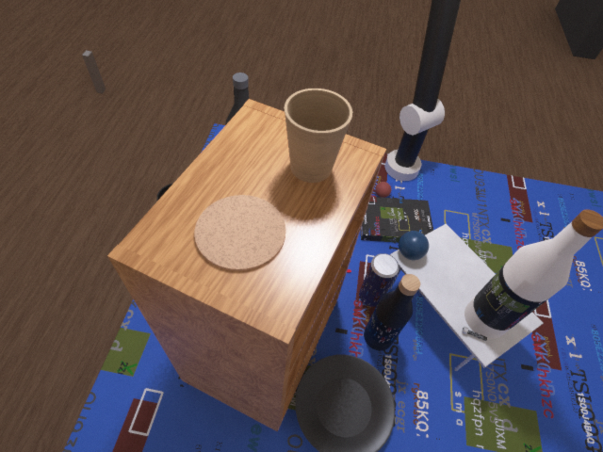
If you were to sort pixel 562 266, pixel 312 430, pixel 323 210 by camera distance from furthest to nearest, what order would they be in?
pixel 312 430
pixel 562 266
pixel 323 210

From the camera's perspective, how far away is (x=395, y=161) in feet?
3.53

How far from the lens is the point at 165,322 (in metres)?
0.49

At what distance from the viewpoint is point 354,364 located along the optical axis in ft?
2.56

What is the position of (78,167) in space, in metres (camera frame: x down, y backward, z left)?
(-0.297, -2.078, 1.125)

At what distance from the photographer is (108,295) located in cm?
168.9

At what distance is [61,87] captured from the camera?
2430mm

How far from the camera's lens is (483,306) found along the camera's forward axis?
0.68 meters

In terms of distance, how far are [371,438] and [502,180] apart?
76.3cm

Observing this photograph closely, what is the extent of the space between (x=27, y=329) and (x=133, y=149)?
1.01 m

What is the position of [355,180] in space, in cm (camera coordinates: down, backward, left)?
(-5.4, -48.2, -6.3)

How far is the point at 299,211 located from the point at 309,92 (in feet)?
0.42

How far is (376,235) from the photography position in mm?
949

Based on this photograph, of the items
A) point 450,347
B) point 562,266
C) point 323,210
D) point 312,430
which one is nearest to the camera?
point 323,210

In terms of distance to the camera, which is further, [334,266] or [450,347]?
[450,347]

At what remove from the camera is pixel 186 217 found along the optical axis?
0.43m

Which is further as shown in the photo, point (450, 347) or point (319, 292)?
point (450, 347)

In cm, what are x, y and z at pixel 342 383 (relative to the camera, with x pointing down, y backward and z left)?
(29.4, -76.8, -7.6)

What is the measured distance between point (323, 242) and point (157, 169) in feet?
6.13

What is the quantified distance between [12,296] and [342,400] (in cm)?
153.6

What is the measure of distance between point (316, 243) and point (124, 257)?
0.19m

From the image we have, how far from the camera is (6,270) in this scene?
5.646ft

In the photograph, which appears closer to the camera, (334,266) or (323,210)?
(323,210)
